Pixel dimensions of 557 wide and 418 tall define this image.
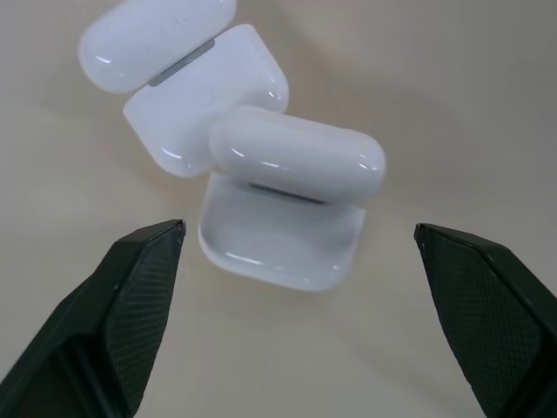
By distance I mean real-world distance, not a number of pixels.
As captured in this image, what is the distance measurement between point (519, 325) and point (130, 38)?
110 mm

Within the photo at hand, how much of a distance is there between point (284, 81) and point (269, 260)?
2.03 inches

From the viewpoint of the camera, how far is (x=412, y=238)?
10.0 centimetres

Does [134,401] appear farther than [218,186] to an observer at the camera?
No

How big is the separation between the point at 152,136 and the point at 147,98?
0.036ft

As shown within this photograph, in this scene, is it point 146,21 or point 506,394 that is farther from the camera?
point 146,21

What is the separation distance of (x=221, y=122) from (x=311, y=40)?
1.85 inches

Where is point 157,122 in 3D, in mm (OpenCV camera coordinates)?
(-35, -26, 101)

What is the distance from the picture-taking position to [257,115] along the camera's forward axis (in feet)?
0.304

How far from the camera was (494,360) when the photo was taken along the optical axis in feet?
0.218

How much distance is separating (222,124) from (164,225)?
1.23 inches

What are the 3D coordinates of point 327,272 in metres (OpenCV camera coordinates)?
(0.014, 0.018, 0.099)

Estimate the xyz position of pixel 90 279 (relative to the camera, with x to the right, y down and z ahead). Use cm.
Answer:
(-3.5, 1.3, 6.5)

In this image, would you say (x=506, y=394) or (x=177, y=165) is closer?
(x=506, y=394)

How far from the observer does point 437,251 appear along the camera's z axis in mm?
88

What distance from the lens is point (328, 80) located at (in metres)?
0.112

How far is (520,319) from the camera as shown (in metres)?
0.062

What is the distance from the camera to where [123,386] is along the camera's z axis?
2.44 inches

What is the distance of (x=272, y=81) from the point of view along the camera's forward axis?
0.309 feet

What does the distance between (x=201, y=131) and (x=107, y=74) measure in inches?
1.17

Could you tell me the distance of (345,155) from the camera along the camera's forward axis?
0.281 ft
